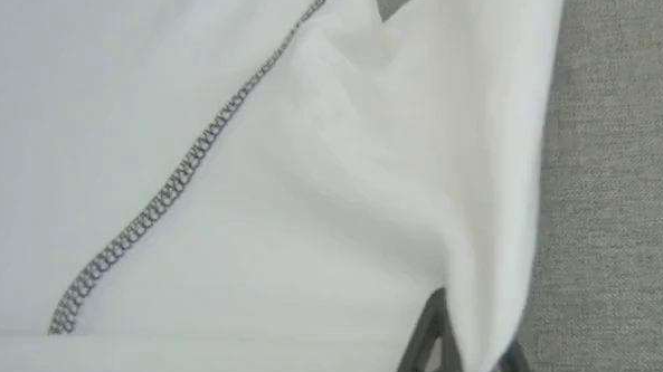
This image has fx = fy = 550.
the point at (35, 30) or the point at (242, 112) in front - The point at (242, 112)
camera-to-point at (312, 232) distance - 0.18m
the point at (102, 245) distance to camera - 0.21m
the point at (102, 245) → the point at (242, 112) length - 0.07m
